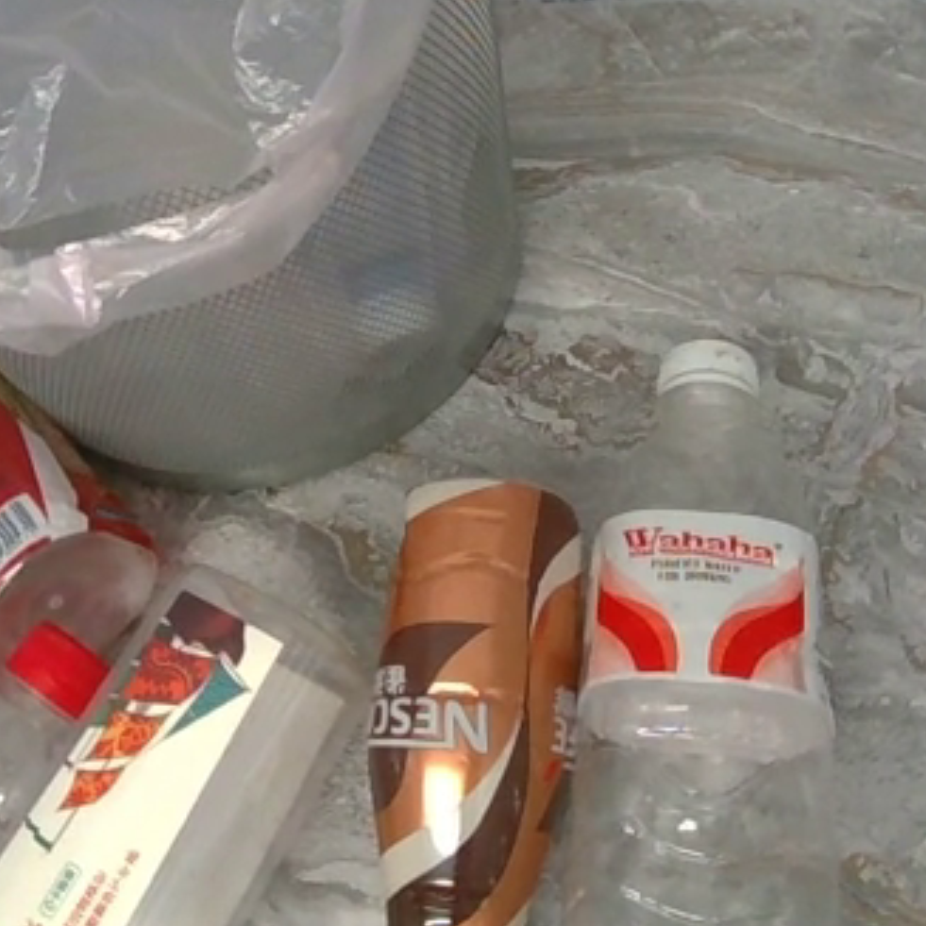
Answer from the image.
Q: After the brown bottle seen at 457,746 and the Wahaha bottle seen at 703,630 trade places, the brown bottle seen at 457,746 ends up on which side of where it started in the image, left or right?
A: Right.
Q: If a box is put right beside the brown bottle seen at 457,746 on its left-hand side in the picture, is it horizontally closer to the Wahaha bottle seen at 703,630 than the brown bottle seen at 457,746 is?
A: No.
